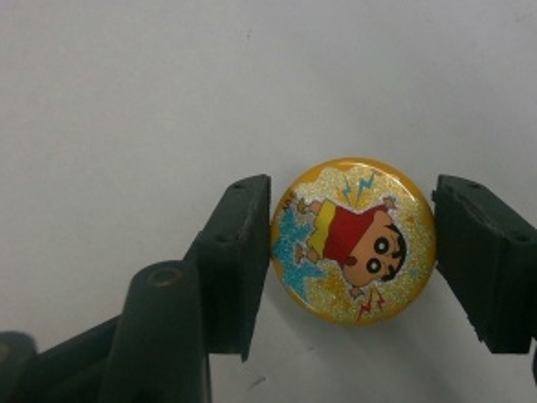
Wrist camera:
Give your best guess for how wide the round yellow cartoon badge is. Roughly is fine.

36 millimetres.

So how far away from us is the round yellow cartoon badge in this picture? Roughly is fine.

88 millimetres.

